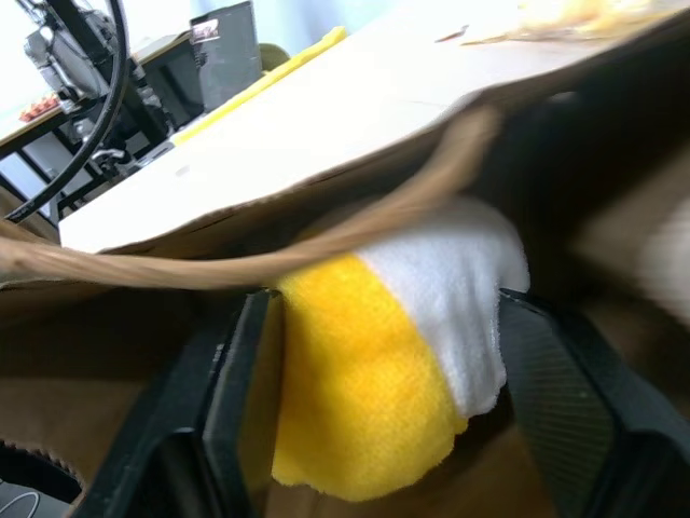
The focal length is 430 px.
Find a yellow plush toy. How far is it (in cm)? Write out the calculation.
Position in the image: (394, 362)
Opposite edges: (398, 488), (404, 231)
Size in the image = √((404 - 398)² + (488 - 231)²) = 257 px
Actual size ≈ 5.5 cm
Distance from the camera = focal length · actual size / size in the image = 430 · 5.5 / 257 = 9.2 cm
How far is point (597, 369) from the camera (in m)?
0.066
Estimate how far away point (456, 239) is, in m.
0.094
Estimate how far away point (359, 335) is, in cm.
8.6
